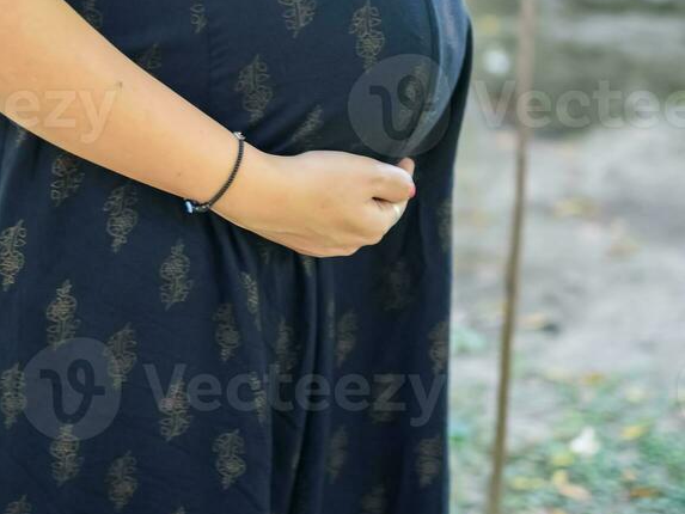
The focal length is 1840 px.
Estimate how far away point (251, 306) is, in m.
1.207
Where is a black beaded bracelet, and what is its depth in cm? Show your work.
Position in the image: (221, 190)
Edge pixels: (196, 212), (244, 136)
Apparent size = √((244 - 196)² + (212 - 136)²) = 90 px
True size ≈ 5.6 cm
Distance from the camera = focal length · true size / apparent size = 1840 · 5.6 / 90 = 114.5 cm
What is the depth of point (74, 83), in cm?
108.6
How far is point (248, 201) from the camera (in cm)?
114.5
